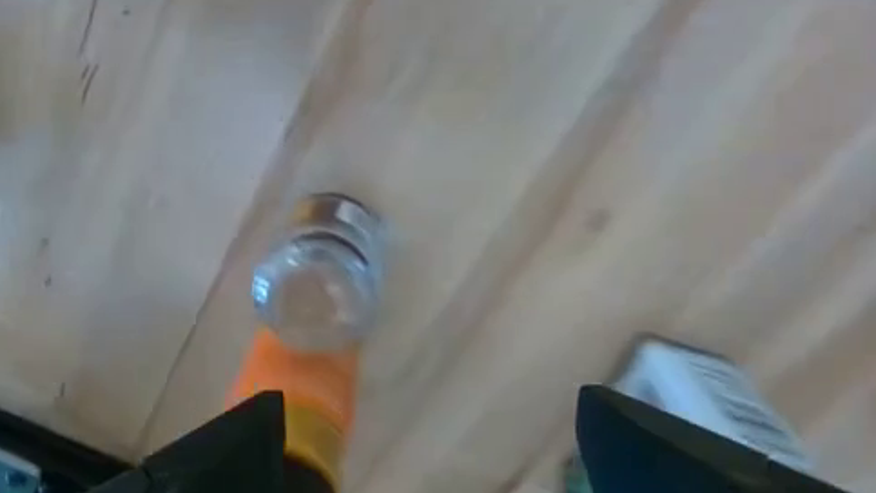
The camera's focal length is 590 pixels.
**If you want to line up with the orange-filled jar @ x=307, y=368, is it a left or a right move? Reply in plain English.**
To center on the orange-filled jar @ x=307, y=368, the arm must translate left.

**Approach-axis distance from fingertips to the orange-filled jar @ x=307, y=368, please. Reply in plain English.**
The orange-filled jar @ x=307, y=368 lies ahead of the gripper tips, along the gripper axis, by 87mm.

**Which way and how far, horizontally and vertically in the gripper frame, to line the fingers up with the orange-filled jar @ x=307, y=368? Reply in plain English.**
To line the gripper up with the orange-filled jar @ x=307, y=368 in its own frame, it should move 33mm to the left and 34mm down.

